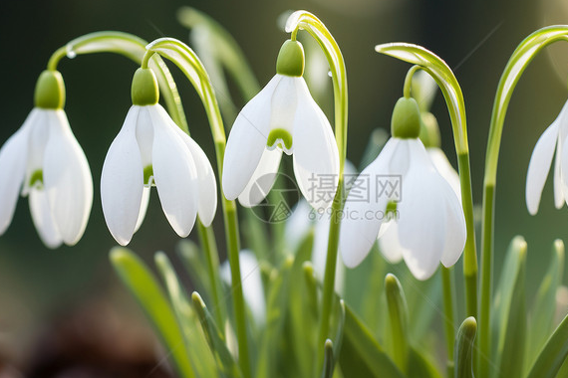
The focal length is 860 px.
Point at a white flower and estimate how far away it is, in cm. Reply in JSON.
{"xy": [280, 134], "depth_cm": 15.0}
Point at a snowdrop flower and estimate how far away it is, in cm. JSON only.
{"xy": [404, 203], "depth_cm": 14.7}
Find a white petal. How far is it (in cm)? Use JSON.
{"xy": [123, 181], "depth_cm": 15.0}
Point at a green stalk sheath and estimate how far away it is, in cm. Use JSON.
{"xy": [228, 205], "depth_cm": 17.0}
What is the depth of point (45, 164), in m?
0.162
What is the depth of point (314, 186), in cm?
14.9
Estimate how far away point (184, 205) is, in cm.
14.8
